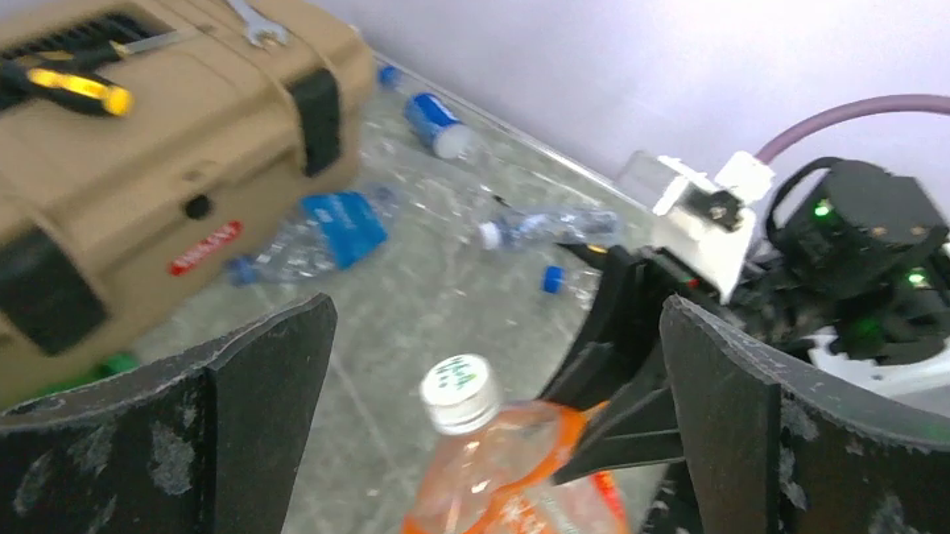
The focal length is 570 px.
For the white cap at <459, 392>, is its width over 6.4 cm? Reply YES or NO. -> NO
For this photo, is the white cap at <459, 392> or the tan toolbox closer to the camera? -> The white cap
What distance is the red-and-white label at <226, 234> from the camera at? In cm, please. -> 55.6 cm
